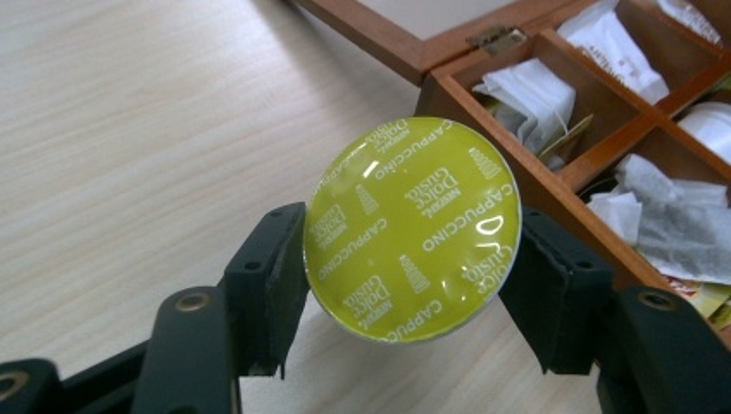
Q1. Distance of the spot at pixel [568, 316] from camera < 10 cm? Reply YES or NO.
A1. YES

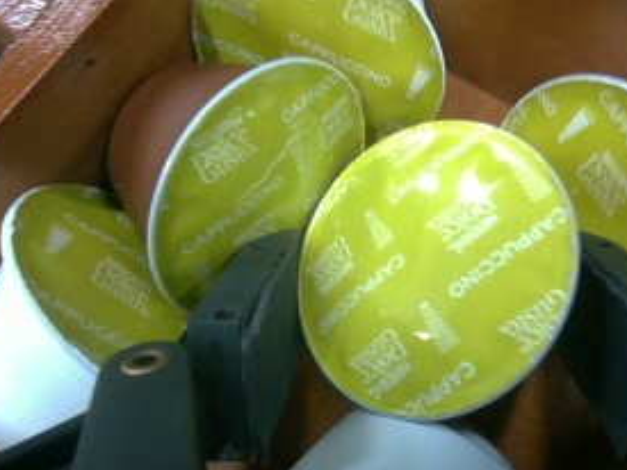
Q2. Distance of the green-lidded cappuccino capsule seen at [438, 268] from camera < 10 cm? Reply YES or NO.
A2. YES

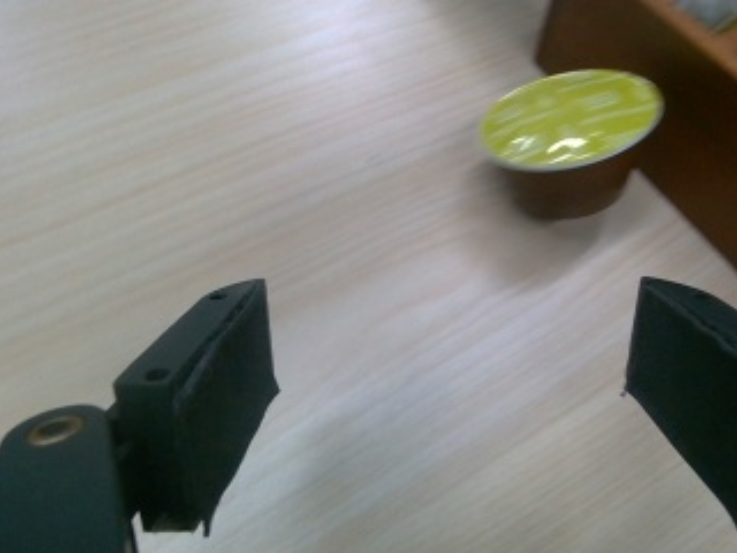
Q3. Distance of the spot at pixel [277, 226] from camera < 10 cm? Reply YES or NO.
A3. NO

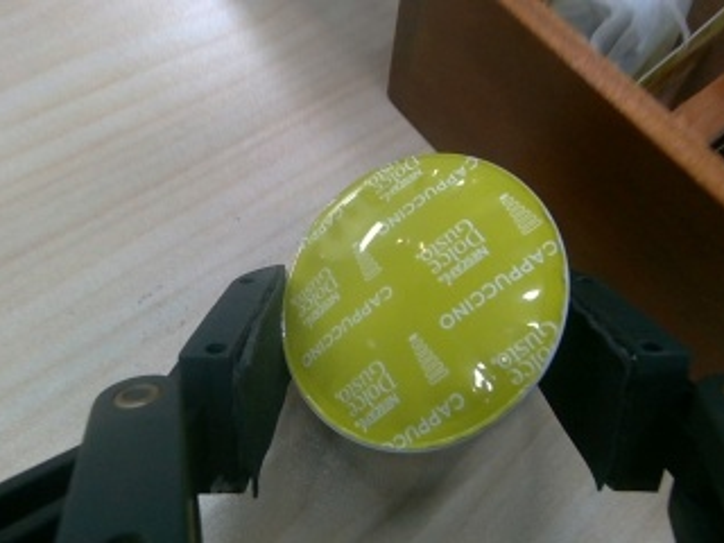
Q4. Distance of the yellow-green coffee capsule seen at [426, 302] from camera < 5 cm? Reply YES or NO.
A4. NO

